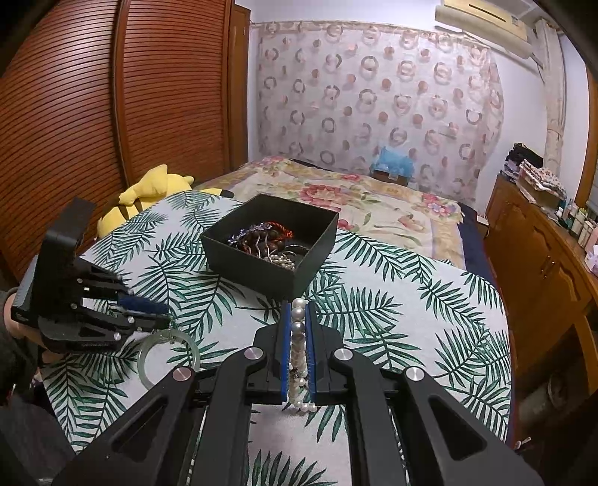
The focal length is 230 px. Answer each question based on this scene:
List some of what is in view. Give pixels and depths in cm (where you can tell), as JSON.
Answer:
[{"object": "bangle", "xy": [168, 355]}, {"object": "floral bedspread", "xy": [355, 198], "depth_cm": 115.3}, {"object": "slatted wooden wardrobe", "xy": [112, 94]}, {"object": "pearl necklace", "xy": [298, 337]}, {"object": "yellow plush toy", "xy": [150, 191], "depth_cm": 64.7}]

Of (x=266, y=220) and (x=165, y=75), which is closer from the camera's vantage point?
(x=266, y=220)

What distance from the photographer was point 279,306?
24.9 centimetres

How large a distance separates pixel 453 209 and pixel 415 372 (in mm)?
1396

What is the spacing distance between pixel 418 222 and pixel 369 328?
946 millimetres

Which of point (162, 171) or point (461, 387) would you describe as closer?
point (461, 387)

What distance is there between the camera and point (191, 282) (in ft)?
0.891

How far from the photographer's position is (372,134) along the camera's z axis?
1.786m

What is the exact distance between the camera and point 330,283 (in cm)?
27.7

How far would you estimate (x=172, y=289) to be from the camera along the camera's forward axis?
0.851 feet

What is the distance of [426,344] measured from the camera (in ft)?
0.673

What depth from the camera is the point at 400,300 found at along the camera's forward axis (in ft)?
0.838

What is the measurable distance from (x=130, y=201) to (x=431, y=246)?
45.14 inches

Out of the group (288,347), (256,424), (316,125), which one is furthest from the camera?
(316,125)

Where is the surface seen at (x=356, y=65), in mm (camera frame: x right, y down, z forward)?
(512, -1619, 1455)

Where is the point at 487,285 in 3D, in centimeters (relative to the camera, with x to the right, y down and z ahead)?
(30.0, 5.2, 26.8)

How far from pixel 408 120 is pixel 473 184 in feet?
2.672

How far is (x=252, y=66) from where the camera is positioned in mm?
1757
